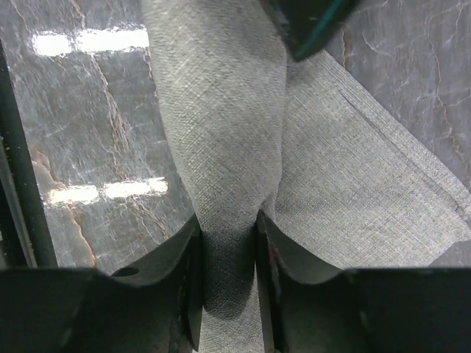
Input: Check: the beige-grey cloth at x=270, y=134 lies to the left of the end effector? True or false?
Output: false
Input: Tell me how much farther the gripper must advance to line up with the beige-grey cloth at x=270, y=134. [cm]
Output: 1.0
